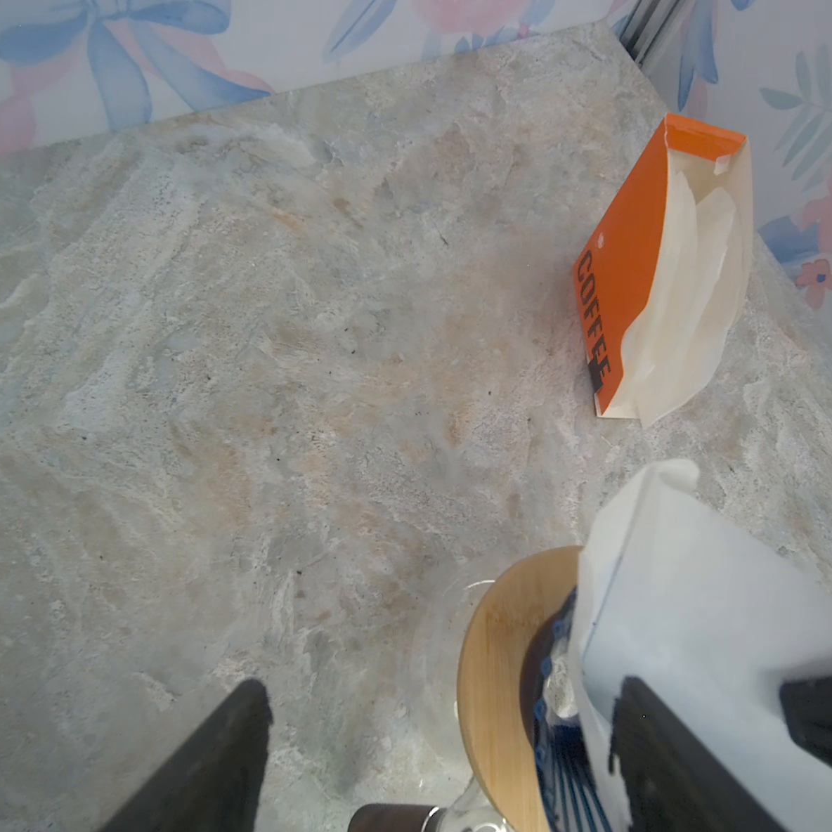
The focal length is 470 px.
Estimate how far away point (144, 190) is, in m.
0.319
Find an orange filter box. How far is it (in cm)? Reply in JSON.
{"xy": [662, 265], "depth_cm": 27.8}
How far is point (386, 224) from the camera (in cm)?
36.0
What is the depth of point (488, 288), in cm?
36.7
